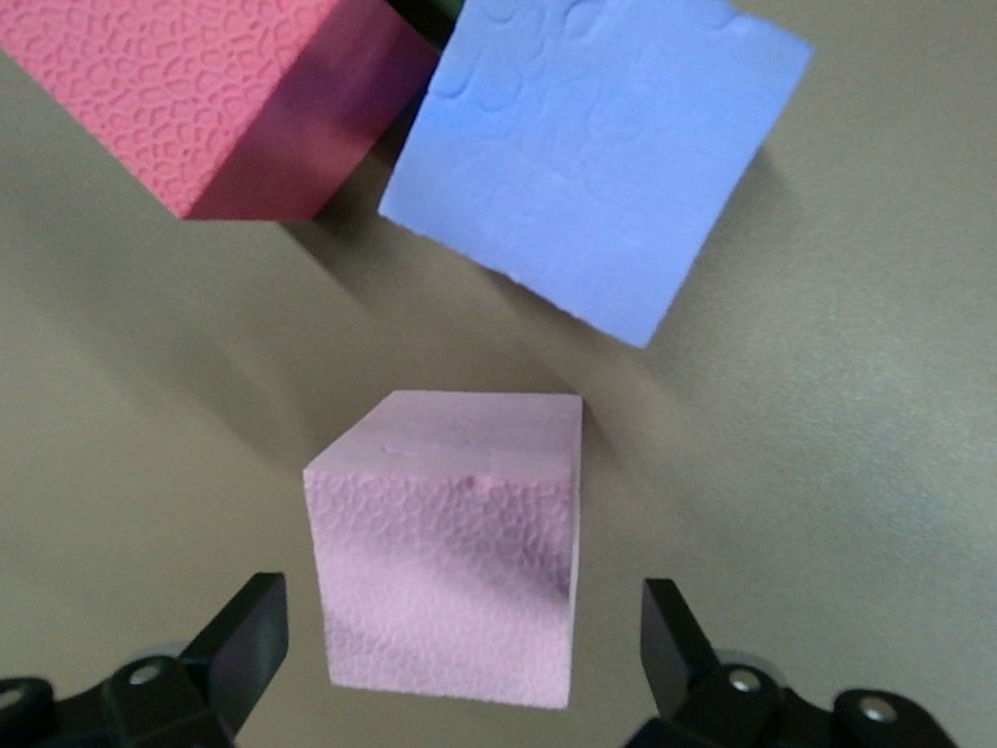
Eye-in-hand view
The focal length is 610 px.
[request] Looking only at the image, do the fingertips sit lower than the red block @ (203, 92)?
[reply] Yes.
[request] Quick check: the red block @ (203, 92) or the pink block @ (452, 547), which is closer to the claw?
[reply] The pink block.
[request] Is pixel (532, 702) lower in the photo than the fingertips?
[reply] Yes.
